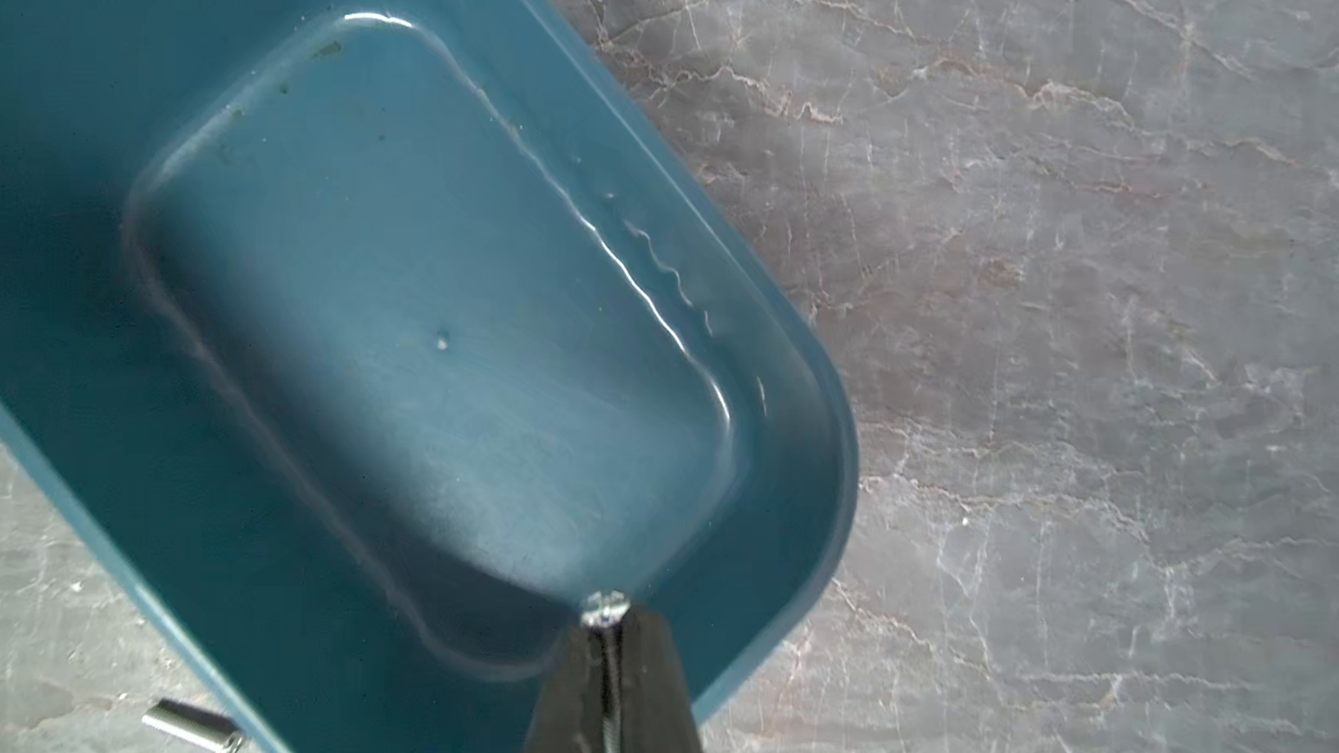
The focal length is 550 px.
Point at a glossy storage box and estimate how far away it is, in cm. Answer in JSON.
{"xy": [328, 286], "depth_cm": 20.1}
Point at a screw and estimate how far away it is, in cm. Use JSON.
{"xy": [203, 729], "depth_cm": 19.7}
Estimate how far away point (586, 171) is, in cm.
19.1
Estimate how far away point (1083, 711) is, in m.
0.216
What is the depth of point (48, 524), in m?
0.196
